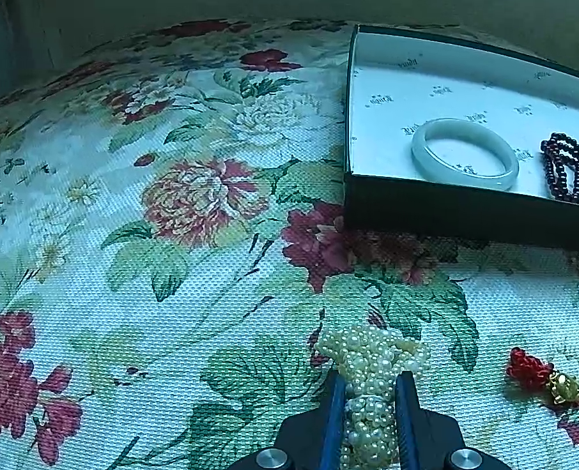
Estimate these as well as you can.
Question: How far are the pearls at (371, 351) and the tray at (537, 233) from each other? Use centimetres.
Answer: 12.0 cm

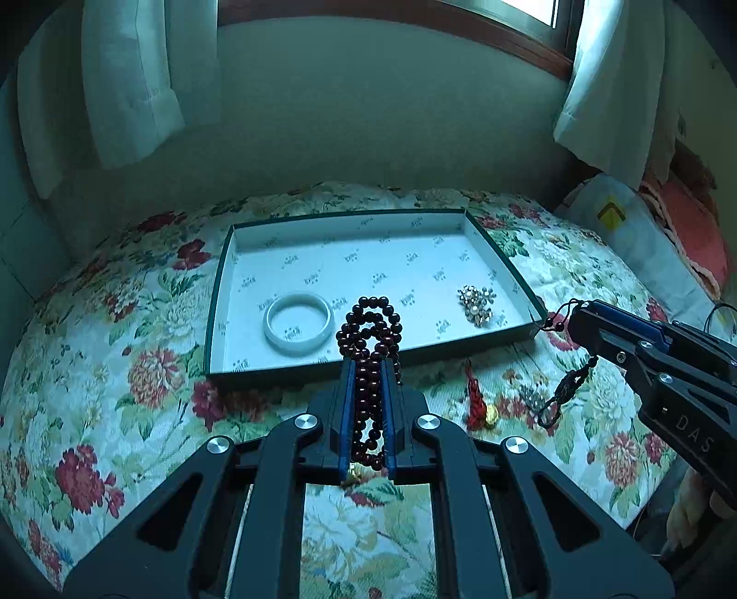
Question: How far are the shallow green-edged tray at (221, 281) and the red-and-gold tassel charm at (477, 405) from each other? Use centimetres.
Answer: 27.7 cm

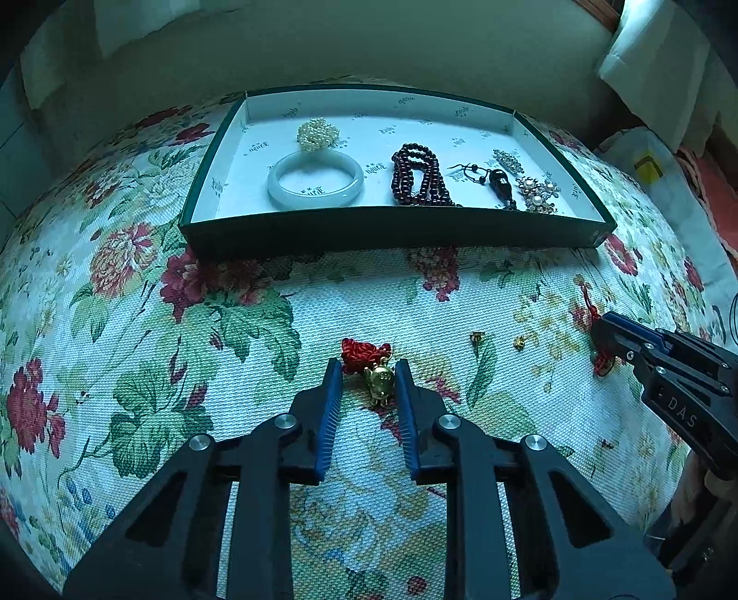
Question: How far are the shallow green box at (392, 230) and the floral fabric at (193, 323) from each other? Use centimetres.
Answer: 12.2 cm

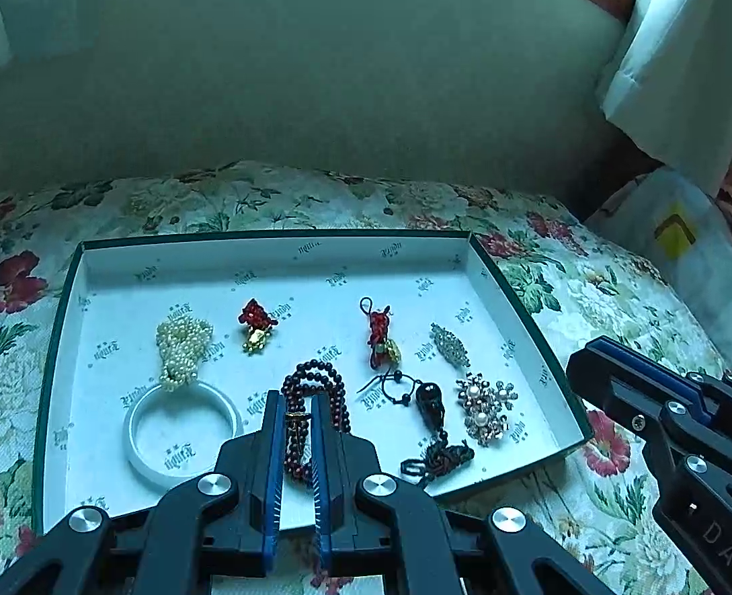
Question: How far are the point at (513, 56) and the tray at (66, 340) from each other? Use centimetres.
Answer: 64.4 cm

